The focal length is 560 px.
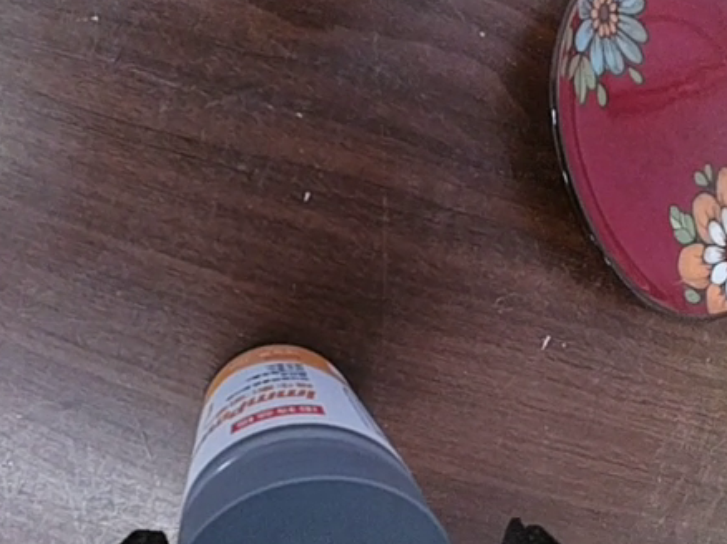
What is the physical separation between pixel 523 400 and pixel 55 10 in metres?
0.228

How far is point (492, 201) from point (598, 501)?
5.65 inches

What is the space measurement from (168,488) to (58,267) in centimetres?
8.8

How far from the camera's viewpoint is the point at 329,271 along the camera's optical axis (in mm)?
192

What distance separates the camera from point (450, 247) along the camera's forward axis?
200 millimetres

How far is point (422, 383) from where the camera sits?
202 mm

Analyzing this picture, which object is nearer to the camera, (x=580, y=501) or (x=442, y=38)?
(x=442, y=38)

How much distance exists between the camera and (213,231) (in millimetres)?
183

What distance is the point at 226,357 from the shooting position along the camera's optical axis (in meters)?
0.187

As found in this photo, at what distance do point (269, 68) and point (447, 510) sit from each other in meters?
0.178

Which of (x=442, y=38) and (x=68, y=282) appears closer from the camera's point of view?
(x=68, y=282)

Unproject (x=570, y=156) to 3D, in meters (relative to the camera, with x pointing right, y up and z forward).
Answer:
(0.073, 0.040, 0.185)

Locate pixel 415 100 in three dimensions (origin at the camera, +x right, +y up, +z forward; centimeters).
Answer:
(1.9, 6.1, 19.4)

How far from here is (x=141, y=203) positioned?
0.177 meters

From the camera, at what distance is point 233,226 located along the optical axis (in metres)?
0.184

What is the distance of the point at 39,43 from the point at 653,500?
0.325 meters

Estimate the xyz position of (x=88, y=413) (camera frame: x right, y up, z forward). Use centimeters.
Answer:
(-9.6, -5.1, 17.8)

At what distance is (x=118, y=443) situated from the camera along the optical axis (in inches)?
7.12

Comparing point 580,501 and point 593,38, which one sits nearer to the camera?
point 593,38

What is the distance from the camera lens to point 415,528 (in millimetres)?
90

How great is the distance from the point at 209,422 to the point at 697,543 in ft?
0.882
